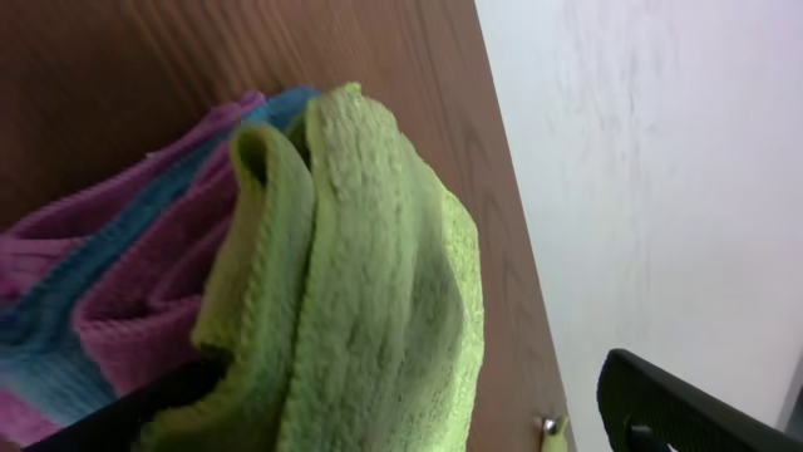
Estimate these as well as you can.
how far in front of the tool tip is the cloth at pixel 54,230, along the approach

4.5 cm

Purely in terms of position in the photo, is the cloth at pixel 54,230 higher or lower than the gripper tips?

higher

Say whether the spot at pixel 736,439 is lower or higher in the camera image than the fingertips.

lower

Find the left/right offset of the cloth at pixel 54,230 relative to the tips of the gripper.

left by 11.2 cm

